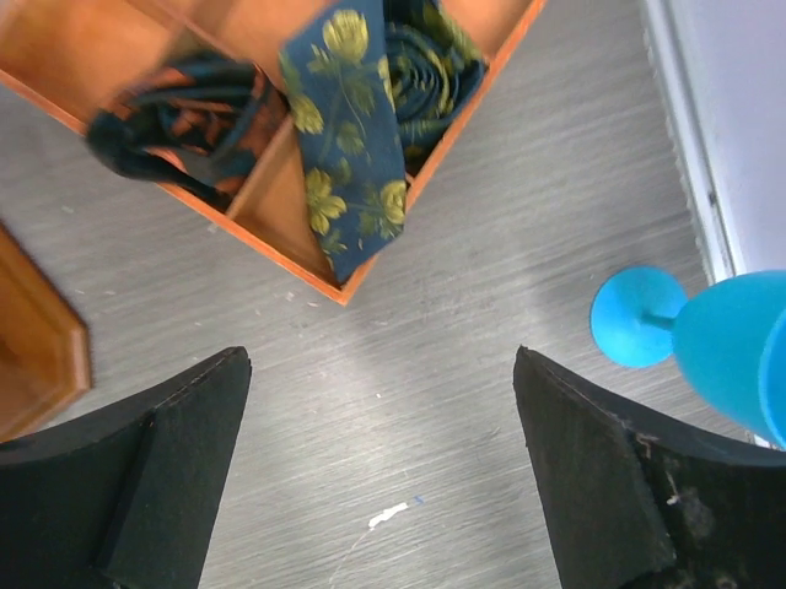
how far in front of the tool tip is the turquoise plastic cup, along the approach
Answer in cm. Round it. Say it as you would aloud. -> four centimetres
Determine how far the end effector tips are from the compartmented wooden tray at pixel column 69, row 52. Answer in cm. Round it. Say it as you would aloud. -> thirty-two centimetres
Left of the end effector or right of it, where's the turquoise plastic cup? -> right
